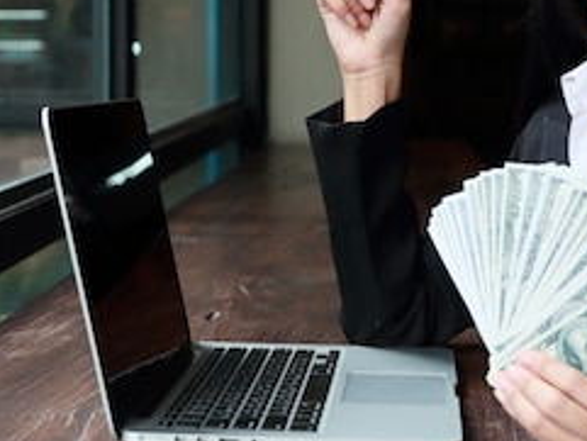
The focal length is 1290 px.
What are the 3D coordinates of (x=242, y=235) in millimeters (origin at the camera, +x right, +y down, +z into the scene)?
(-94, 26, 2405)

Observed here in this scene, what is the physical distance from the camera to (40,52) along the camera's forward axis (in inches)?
106

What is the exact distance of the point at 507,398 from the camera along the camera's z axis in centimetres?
97

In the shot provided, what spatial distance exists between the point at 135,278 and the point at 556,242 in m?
0.44

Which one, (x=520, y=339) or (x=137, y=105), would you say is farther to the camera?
(x=137, y=105)

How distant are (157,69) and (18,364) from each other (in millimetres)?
2029

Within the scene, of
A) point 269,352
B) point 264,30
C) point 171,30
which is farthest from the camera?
point 264,30

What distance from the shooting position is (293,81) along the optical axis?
4.43 meters

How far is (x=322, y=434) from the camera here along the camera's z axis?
109 centimetres

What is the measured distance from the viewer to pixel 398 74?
1.42 m

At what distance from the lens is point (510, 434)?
1.17 metres

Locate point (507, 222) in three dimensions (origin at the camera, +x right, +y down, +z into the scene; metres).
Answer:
(0.17, 0.00, 1.04)

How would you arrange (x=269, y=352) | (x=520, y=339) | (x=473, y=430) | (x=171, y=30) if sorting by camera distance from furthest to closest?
(x=171, y=30) > (x=269, y=352) > (x=473, y=430) > (x=520, y=339)

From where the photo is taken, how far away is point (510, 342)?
1.01 m

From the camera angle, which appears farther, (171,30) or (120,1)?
(171,30)

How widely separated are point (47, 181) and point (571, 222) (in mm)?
1183

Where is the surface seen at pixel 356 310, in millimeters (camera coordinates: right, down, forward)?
(72, 101, 1455)

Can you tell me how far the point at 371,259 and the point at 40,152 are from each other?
3.05 feet

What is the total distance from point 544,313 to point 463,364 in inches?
17.1

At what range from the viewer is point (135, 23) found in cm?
265

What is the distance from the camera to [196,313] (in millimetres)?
1703
